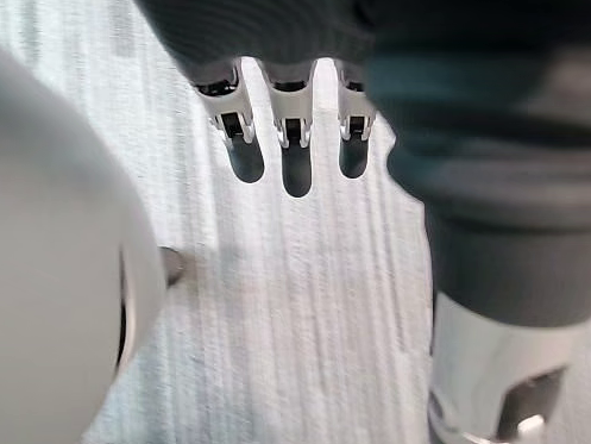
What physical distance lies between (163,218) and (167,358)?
20.5cm

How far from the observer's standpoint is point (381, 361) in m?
0.61

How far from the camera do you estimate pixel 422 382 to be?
0.64 metres

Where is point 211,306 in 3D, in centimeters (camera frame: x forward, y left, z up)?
(54.4, 12.9, -12.9)

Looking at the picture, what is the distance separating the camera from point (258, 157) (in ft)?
0.58

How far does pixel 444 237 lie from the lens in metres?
0.06

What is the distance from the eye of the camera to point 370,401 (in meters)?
0.60

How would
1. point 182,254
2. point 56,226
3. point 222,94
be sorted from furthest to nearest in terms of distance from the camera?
point 182,254, point 56,226, point 222,94

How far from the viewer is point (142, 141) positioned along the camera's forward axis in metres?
0.55

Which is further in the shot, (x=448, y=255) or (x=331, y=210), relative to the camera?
(x=331, y=210)

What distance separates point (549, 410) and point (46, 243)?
174 mm

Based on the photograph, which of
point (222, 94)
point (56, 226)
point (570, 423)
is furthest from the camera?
point (570, 423)

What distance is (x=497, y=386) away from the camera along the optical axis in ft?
0.22

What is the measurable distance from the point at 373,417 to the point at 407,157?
2.123ft

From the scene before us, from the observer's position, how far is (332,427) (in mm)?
569

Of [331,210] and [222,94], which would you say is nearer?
[222,94]

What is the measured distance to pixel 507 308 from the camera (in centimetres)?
6.0

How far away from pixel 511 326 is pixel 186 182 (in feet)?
1.80

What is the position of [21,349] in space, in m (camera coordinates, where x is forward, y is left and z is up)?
(0.135, 0.102, -0.048)

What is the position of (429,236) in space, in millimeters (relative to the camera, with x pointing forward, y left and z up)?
(67, -26, -3)

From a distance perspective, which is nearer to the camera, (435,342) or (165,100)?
(435,342)

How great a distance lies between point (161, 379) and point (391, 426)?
1.300 ft

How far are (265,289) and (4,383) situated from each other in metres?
0.45
